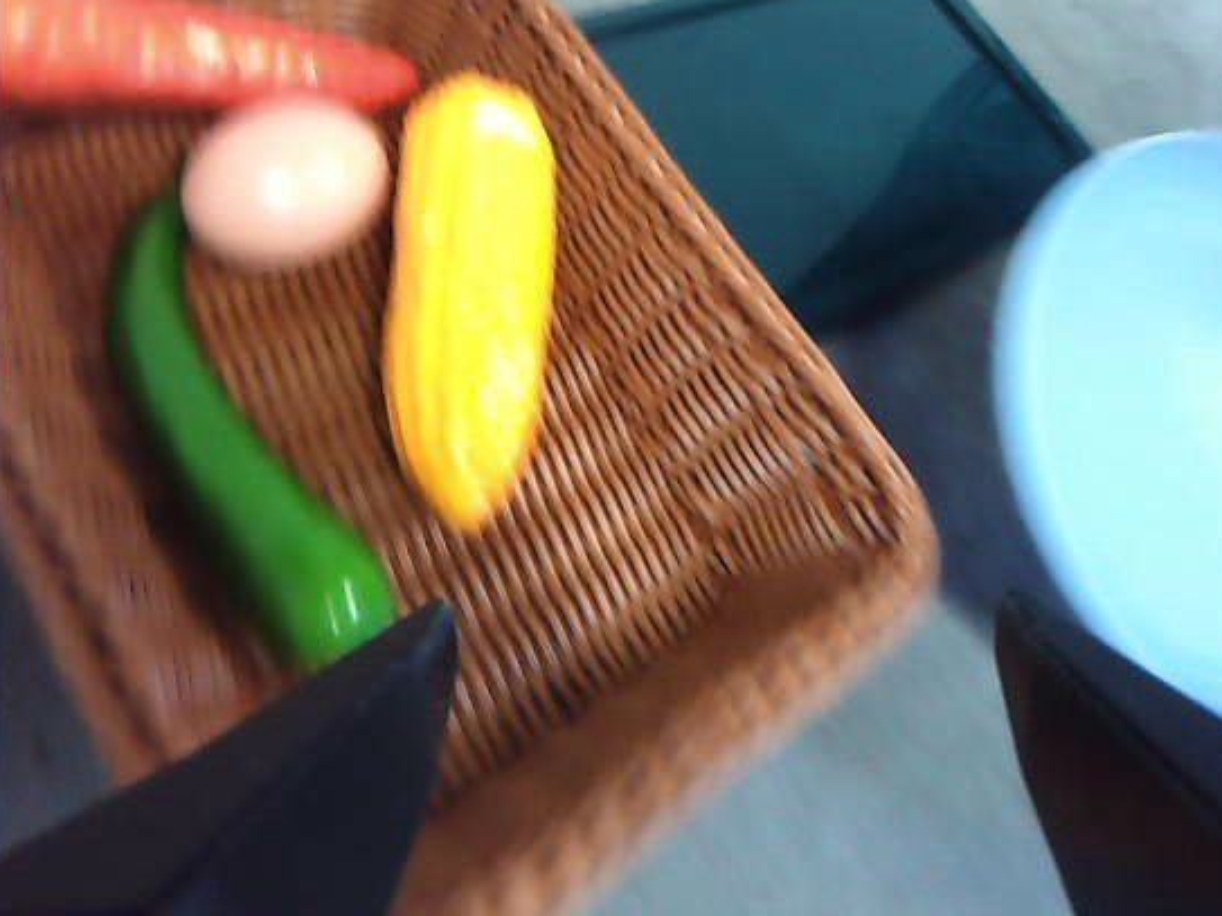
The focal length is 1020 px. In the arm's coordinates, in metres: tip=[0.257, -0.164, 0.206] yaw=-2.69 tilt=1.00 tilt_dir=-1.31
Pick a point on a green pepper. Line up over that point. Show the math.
Green pepper: at (311, 579)
Where the gripper would land: (570, 833)
Gap right in the image: about -0.065 m
Gap up in the image: about 0.056 m
Image right, in the arm's axes = (cos(yaw), sin(yaw)) = (cos(-2.69), sin(-2.69)) = (-0.900, -0.436)
Image up, in the arm's axes = (-sin(yaw), cos(yaw)) = (0.436, -0.900)
Move = gap right * image right + gap up * image up = -0.065 * (-0.900, -0.436) + 0.056 * (0.436, -0.900) = (0.083, -0.022) m
Target = tip + move = (0.257, -0.164) + (0.083, -0.022) = (0.340, -0.186) m
Length of the move = sqrt(0.083^2 + (-0.022)^2) = 0.086 m
Lined up before the move (within 0.02 m)? 0.086 >= 0.02, so no
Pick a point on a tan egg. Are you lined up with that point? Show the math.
Tan egg: at (286, 178)
Where the gripper would land: (570, 833)
Gap right in the image: about -0.096 m
Gap up in the image: about 0.168 m
Image right, in the arm's axes = (cos(yaw), sin(yaw)) = (cos(-2.69), sin(-2.69)) = (-0.900, -0.436)
Image up, in the arm's axes = (-sin(yaw), cos(yaw)) = (0.436, -0.900)
Move = gap right * image right + gap up * image up = -0.096 * (-0.900, -0.436) + 0.168 * (0.436, -0.900) = (0.160, -0.109) m
Target = tip + move = (0.257, -0.164) + (0.160, -0.109) = (0.417, -0.273) m
Length of the move = sqrt(0.160^2 + (-0.109)^2) = 0.194 m
Lined up (within 0.02 m)? 0.194 >= 0.02, so no
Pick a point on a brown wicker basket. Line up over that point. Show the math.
Brown wicker basket: at (710, 543)
Where the gripper would land: (570, 833)
Gap right in the image: about 0.042 m
Gap up in the image: about 0.095 m
Image right, in the arm's axes = (cos(yaw), sin(yaw)) = (cos(-2.69), sin(-2.69)) = (-0.900, -0.436)
Image up, in the arm's axes = (-sin(yaw), cos(yaw)) = (0.436, -0.900)
Move = gap right * image right + gap up * image up = 0.042 * (-0.900, -0.436) + 0.095 * (0.436, -0.900) = (0.004, -0.104) m
Target = tip + move = (0.257, -0.164) + (0.004, -0.104) = (0.261, -0.268) m
Length of the move = sqrt(0.004^2 + (-0.104)^2) = 0.104 m
Lined up before the move (within 0.02 m)? 0.104 >= 0.02, so no
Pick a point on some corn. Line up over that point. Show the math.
Corn: at (471, 295)
Where the gripper would land: (570, 833)
Gap right in the image: about -0.041 m
Gap up in the image: about 0.135 m
Image right, in the arm's axes = (cos(yaw), sin(yaw)) = (cos(-2.69), sin(-2.69)) = (-0.900, -0.436)
Image up, in the arm's axes = (-sin(yaw), cos(yaw)) = (0.436, -0.900)
Move = gap right * image right + gap up * image up = -0.041 * (-0.900, -0.436) + 0.135 * (0.436, -0.900) = (0.096, -0.104) m
Target = tip + move = (0.257, -0.164) + (0.096, -0.104) = (0.353, -0.268) m
Length of the move = sqrt(0.096^2 + (-0.104)^2) = 0.142 m
Lined up before the move (within 0.02 m)? 0.142 >= 0.02, so no
